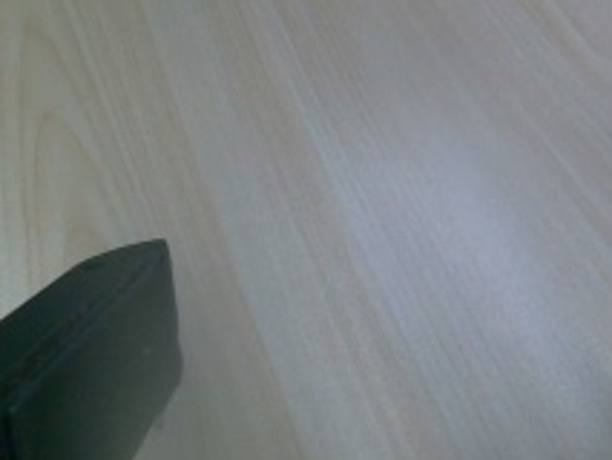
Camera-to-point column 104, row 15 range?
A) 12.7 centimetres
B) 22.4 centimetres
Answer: B
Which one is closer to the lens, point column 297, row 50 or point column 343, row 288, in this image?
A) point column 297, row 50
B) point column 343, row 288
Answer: B
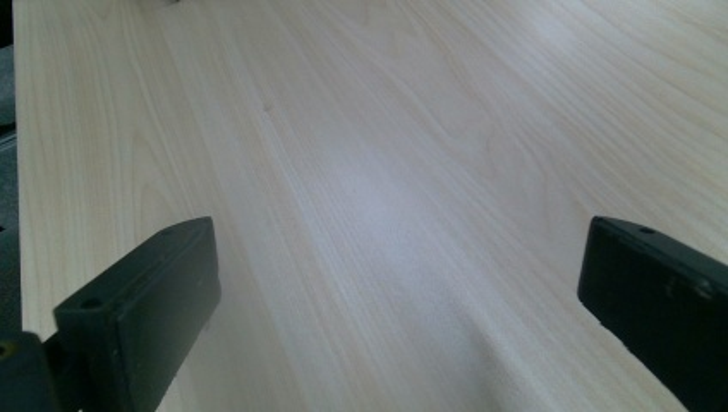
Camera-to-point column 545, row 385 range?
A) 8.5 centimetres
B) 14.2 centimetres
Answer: B
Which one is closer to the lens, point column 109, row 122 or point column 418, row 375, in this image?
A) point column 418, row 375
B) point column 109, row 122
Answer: A
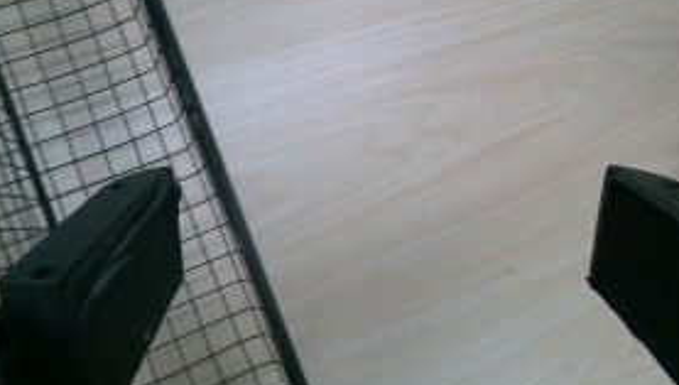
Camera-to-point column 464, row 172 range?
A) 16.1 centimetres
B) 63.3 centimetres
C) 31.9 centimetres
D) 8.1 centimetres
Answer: C
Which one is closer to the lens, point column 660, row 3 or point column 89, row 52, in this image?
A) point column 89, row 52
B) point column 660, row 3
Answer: A
